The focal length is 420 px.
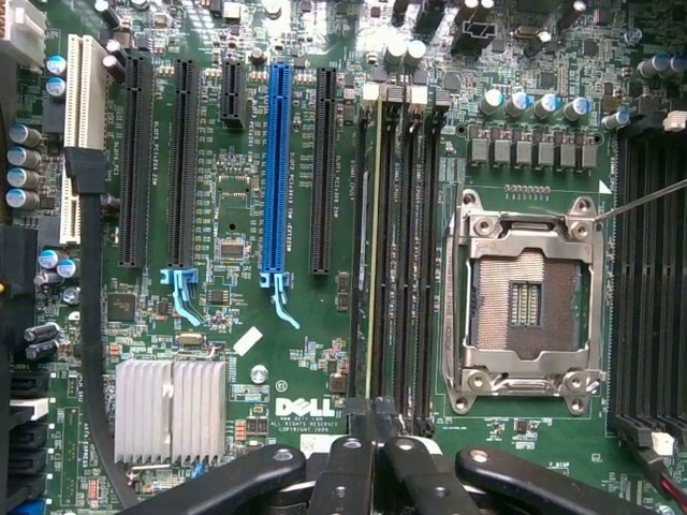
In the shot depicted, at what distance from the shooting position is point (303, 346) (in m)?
0.191

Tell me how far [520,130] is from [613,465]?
6.56 inches

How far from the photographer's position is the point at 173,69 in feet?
0.617

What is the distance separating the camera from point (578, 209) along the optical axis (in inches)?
7.83

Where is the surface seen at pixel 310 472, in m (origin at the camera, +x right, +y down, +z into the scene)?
(-0.008, 0.050, 0.101)

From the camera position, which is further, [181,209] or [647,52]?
[647,52]

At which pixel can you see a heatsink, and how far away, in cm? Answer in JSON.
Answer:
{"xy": [169, 409], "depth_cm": 18.0}

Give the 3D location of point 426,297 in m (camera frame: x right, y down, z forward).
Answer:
(0.038, 0.016, 0.193)

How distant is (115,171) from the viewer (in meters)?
0.187

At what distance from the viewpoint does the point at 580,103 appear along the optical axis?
0.192 meters

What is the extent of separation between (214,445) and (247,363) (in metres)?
0.037

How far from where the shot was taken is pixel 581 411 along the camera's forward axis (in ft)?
0.651

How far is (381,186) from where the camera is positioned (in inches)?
7.55

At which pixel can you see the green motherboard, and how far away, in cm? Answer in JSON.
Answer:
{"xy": [247, 161], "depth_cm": 19.0}

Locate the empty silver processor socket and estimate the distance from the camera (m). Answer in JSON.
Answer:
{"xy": [524, 300], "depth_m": 0.196}

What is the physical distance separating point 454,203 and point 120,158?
0.498 feet

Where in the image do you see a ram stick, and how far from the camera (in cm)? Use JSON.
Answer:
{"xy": [378, 247], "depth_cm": 19.1}

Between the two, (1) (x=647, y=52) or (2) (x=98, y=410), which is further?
(1) (x=647, y=52)

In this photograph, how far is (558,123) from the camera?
200mm

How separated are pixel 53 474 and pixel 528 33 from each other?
0.965 feet
